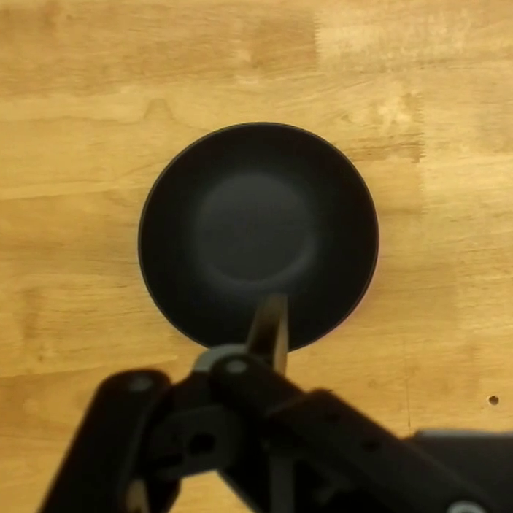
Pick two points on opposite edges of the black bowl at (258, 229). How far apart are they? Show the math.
Real span ≈ 18.8 cm
Edges: (138, 232), (378, 239)
Span in pixels = sqrt((378 - 138)^2 + (239 - 232)^2) = 240 px
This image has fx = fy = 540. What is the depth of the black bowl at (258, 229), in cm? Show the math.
Depth = focal length * real span / span in pixels = 540 * 18.8 / 240 = 42.3 cm
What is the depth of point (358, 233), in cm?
42.8
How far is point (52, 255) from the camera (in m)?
0.458
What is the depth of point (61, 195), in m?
0.451
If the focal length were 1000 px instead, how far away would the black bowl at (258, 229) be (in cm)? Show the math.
Depth = focal length * real span / span in pixels = 1000 * 18.8 / 240 = 78.3 cm
